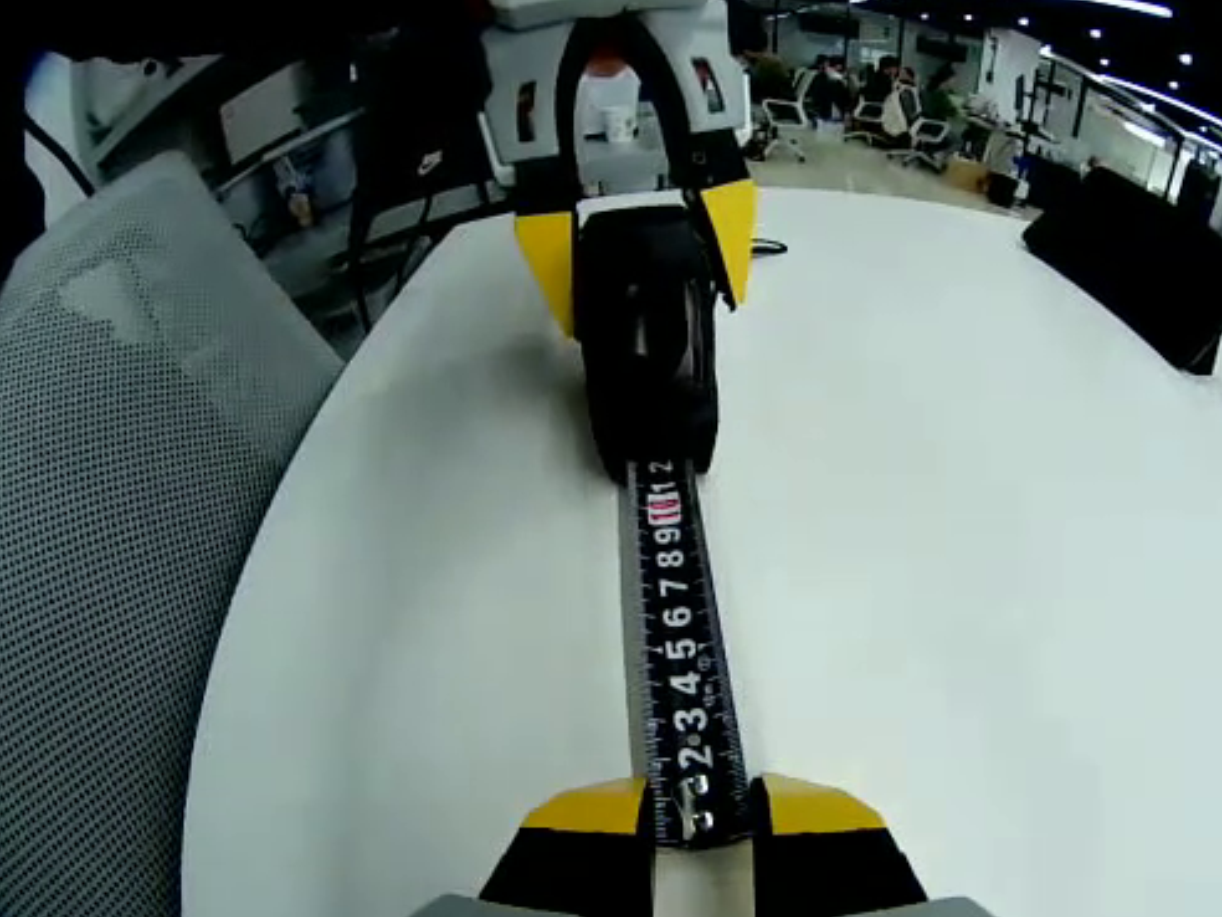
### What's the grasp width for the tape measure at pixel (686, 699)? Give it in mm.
around 22 millimetres

